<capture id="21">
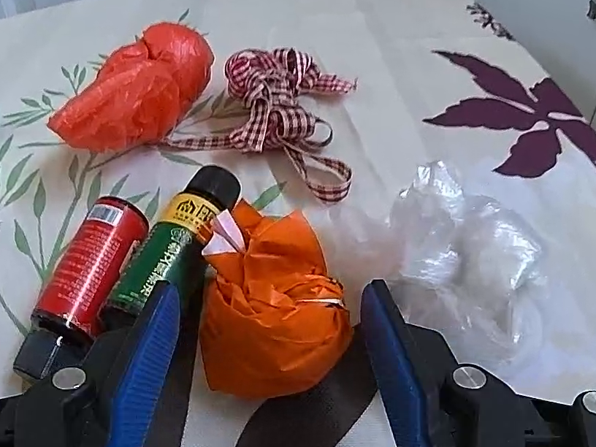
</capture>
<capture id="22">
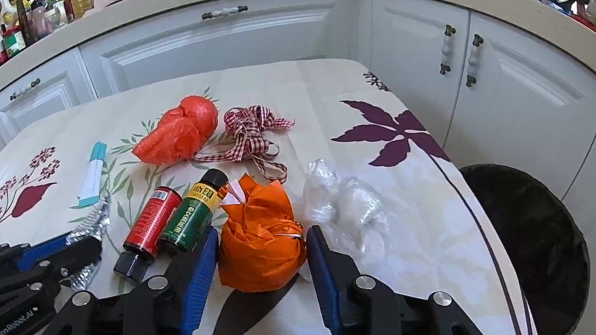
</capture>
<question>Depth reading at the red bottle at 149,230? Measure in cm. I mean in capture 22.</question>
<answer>Roughly 15.5 cm.</answer>
